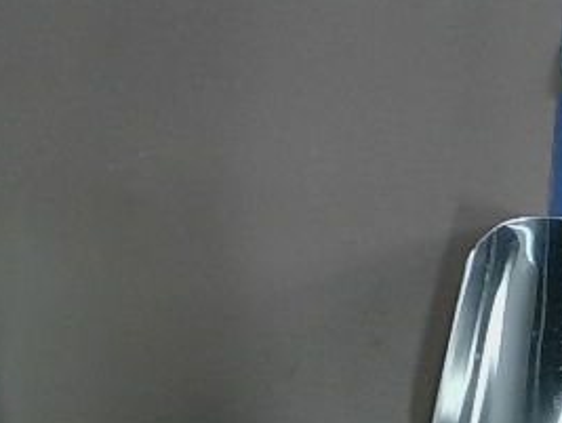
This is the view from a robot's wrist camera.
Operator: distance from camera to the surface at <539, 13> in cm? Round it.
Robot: 35 centimetres
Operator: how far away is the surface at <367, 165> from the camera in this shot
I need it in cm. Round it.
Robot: 35 centimetres
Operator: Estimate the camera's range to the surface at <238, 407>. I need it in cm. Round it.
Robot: 36 centimetres
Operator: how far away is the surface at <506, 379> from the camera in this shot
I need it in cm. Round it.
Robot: 33 centimetres
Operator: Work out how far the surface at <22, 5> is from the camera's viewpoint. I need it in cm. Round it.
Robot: 36 centimetres
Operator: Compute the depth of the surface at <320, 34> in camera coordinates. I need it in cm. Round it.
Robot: 35 centimetres
